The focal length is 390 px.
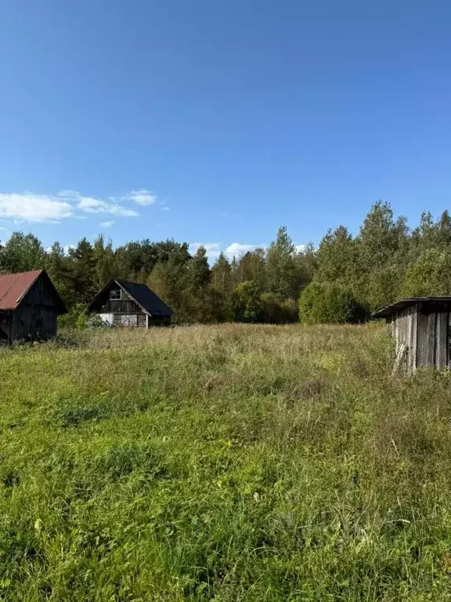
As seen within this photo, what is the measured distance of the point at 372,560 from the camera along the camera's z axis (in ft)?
10.7

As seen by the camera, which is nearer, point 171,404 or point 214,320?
point 171,404

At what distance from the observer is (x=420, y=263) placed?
92.1 feet

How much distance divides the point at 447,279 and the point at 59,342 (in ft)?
80.9

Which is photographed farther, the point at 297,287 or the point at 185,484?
the point at 297,287

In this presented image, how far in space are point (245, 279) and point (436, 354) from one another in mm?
48572

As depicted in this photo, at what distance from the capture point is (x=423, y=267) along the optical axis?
27453 mm

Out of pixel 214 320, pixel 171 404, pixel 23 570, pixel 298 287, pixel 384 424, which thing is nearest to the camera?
pixel 23 570

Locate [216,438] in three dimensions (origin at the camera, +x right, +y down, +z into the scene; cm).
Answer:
(-14, 217, 619)

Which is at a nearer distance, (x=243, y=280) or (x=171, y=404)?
(x=171, y=404)

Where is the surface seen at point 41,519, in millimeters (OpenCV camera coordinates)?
(-1857, 2196, 3945)

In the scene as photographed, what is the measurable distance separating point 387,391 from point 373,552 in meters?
5.13

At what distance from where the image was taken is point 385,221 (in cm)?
4538

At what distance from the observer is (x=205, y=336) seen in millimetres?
20172

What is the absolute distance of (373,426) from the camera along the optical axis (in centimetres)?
608

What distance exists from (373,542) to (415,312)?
7792 mm

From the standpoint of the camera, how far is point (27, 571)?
10.7ft

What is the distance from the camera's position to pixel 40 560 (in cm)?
348

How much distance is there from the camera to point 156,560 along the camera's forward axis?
130 inches

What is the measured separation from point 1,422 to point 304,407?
18.0ft

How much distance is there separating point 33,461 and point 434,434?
5.63 m

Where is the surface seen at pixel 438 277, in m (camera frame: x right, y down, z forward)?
(14.60, -1.59, 26.91)

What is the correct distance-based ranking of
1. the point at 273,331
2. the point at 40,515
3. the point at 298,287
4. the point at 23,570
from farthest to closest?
the point at 298,287 → the point at 273,331 → the point at 40,515 → the point at 23,570
